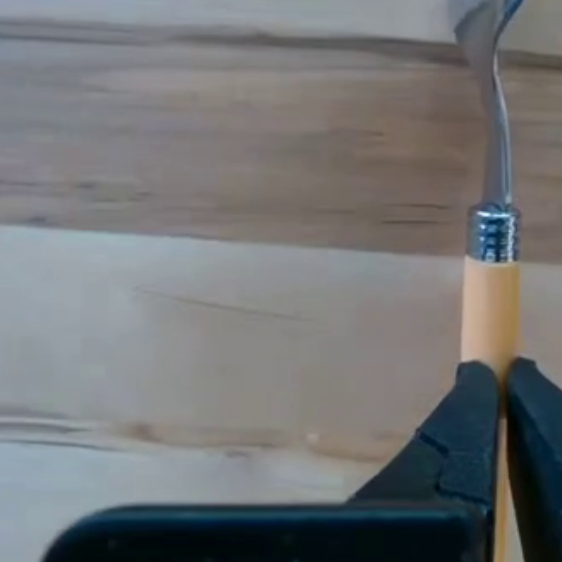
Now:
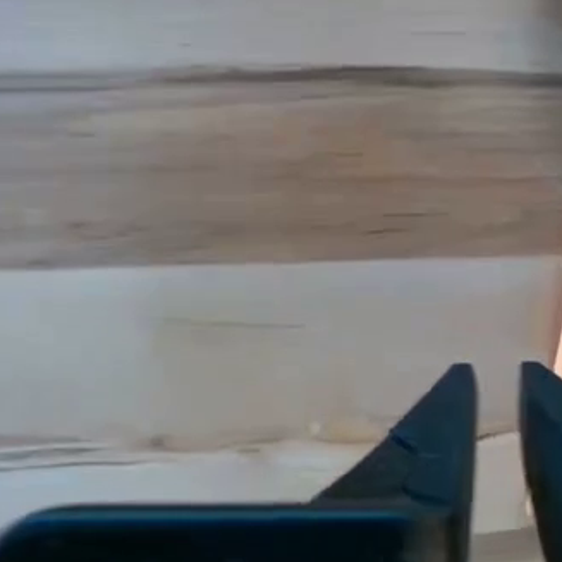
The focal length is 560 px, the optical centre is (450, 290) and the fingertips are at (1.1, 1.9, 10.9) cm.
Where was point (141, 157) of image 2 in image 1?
[157, 118]
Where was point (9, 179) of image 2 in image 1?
[23, 130]
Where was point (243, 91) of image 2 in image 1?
[270, 57]
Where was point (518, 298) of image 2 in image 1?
[547, 312]
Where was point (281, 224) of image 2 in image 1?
[293, 204]
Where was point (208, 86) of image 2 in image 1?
[235, 49]
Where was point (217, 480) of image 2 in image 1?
[204, 481]
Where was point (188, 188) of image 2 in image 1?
[202, 155]
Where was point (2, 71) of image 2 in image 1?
[29, 17]
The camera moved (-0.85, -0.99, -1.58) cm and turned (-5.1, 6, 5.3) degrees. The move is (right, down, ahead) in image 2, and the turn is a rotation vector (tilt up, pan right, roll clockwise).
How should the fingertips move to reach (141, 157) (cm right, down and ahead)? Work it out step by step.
In image 1: (157, 118)
Lens distortion: small
Corrected for the turn = (157, 118) rotated by (5.1, -6, -5.3) degrees = (48, 82)
Parallax in x = 48 - 141 = -93 px
Pixels from centre = 48 - 450 = -402 px
Depth = (focal length * move right - pixels from centre * move ahead) / parallax = (560 * (-0.85) - (-402) * (-1.58)) / (-93) = (-476 - 635.16) / (-93) = -1111.16 / (-93) = 11.9 cm
Right of the camera = (x - centre x) * depth / focal length = (141 - 450) * 11.9 / 560 = -6.6 cm
Down from the camera = (y - centre y) * depth / focal length = (157 - 290) * 11.9 / 560 = -2.8 cm
From the fingertips = (right, down, depth) - fingertips = (-6.6, -2.8, 11.9) - (1.1, 1.9, 10.9) = (-7.7, -4.7, 1.0) cm
Between the fingers? no
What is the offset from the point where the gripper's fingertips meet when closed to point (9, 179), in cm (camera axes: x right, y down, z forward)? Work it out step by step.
In image 1: (23, 130)
Lens distortion: small
Corrected for the turn = (23, 130) rotated by (5.1, -6, -5.3) degrees = (-111, 105)
Parallax in x = -111 - 9 = -120 px
Pixels from centre = -111 - 450 = -561 px
Depth = (focal length * move right - pixels from centre * move ahead) / parallax = (560 * (-0.85) - (-561) * (-1.58)) / (-120) = (-476 - 886.38) / (-120) = -1362.38 / (-120) = 11.4 cm
Right of the camera = (x - centre x) * depth / focal length = (9 - 450) * 11.4 / 560 = -9.0 cm
Down from the camera = (y - centre y) * depth / focal length = (179 - 290) * 11.4 / 560 = -2.3 cm
From the fingertips = (right, down, depth) - fingertips = (-9.0, -2.3, 11.4) - (1.1, 1.9, 10.9) = (-10.1, -4.2, 0.5) cm
Between the fingers? no
